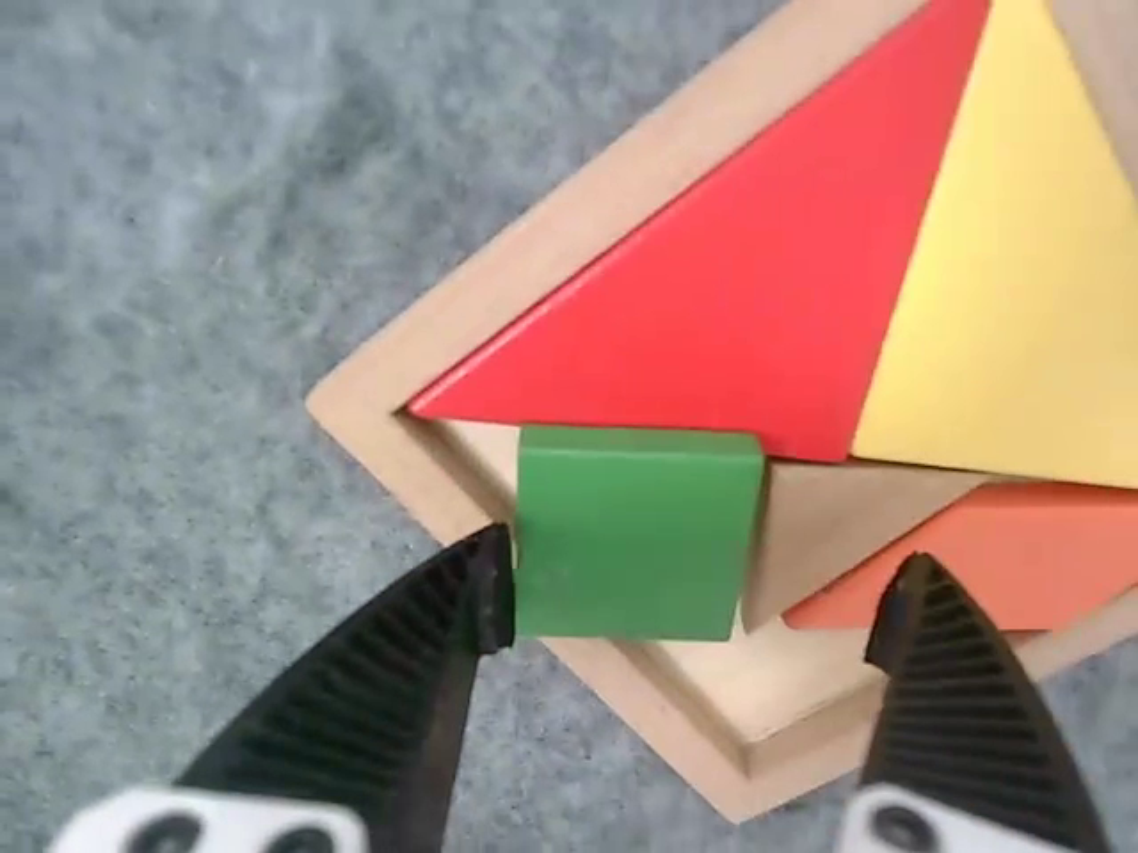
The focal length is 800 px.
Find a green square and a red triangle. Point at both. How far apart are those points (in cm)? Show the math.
Green square: pixel (632, 530), depth ≈ 12.2 cm
Red triangle: pixel (747, 286), depth ≈ 11.3 cm
Offset across the image ≈ 3.9 cm
Depth offset = 12.2 − 11.3 = 0.9 cm
Distance = √(offset across the image² + depth offset²) = √(3.9² + 0.9²) = 4.0 cm
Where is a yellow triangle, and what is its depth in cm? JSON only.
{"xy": [1014, 302], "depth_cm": 11.4}
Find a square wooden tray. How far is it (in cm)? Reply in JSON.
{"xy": [536, 267], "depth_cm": 11.2}
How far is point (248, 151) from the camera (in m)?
0.114
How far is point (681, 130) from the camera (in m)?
0.105
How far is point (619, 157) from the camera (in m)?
0.106
